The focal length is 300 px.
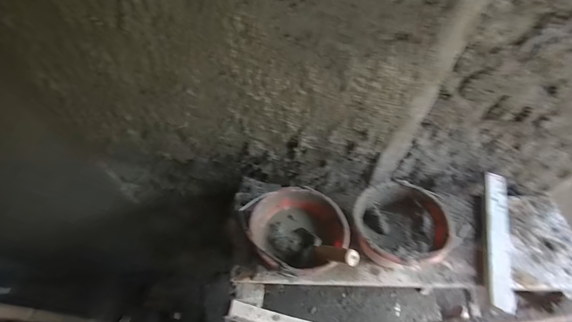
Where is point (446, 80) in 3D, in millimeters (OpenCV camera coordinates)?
(414, -209, 787)

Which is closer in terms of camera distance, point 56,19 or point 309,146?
point 56,19

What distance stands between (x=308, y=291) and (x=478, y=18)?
2275mm

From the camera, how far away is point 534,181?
1.326 m

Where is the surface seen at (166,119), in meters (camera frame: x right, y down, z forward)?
(-0.339, -0.116, 0.861)

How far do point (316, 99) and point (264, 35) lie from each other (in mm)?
234

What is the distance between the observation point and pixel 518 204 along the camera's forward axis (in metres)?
1.038

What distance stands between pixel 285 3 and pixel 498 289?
919 mm

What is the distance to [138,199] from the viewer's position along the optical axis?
4.431 ft

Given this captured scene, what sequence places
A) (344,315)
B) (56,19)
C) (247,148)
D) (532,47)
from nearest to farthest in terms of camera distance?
(56,19), (532,47), (247,148), (344,315)

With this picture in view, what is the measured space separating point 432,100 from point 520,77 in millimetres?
216

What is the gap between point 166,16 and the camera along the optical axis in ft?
1.986

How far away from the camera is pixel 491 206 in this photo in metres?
1.000

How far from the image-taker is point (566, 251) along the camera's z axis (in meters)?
0.964

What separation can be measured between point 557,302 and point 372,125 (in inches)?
30.31

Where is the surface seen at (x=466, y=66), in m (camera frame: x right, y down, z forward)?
(0.446, -0.234, 0.754)

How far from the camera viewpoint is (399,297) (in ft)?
8.321

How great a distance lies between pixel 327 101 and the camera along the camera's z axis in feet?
2.684

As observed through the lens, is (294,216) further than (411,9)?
Yes

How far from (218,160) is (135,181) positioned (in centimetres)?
37.4

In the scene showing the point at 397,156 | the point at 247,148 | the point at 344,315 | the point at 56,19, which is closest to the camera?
the point at 56,19

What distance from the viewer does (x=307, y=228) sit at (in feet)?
2.915

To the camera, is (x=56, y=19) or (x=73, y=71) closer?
(x=56, y=19)
